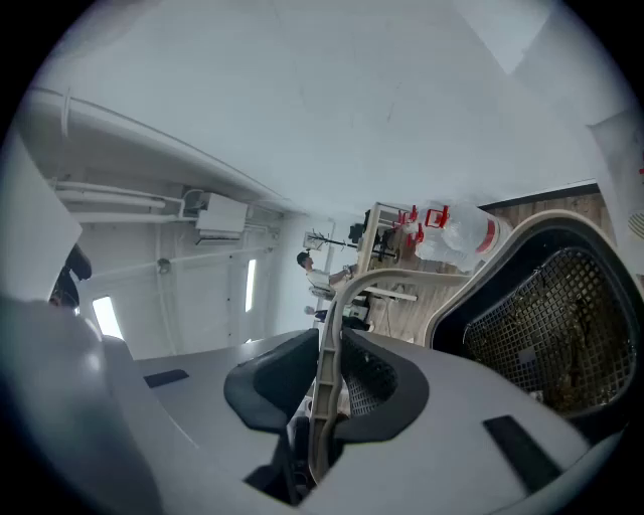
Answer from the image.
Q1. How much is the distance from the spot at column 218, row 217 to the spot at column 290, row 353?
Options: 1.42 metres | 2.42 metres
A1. 2.42 metres

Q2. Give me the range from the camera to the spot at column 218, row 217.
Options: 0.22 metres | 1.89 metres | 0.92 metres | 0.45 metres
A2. 1.89 metres

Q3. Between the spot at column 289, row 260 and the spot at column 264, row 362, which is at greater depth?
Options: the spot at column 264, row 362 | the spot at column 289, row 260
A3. the spot at column 289, row 260

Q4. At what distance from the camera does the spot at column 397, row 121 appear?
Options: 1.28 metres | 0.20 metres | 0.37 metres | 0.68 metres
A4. 0.37 metres

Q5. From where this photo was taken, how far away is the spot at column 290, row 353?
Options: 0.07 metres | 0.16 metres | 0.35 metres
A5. 0.07 metres

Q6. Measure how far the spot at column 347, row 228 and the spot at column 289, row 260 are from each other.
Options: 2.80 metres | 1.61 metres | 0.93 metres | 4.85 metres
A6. 1.61 metres

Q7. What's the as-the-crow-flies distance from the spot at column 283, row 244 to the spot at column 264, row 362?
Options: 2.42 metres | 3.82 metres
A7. 3.82 metres

